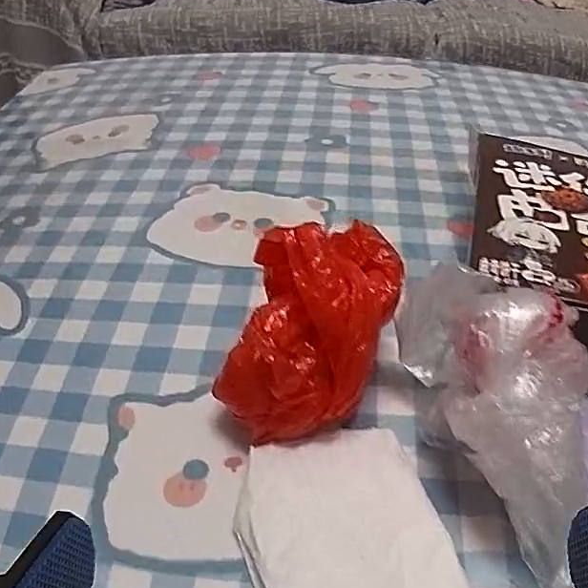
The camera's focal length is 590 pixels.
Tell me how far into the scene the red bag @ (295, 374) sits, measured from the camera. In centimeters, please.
Somewhere near 19.1 centimeters.
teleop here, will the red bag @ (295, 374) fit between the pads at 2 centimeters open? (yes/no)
No.
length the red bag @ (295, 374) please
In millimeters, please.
81 millimeters end to end.
